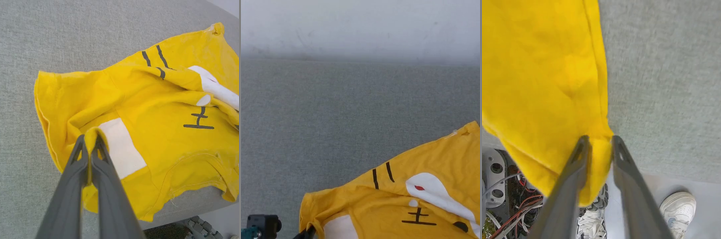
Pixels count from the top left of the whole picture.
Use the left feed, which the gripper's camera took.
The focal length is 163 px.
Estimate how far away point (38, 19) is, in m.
0.174
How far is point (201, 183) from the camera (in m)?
0.220
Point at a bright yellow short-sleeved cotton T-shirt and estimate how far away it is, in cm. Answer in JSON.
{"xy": [166, 110], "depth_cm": 20.4}
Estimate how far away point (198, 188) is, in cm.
21.9
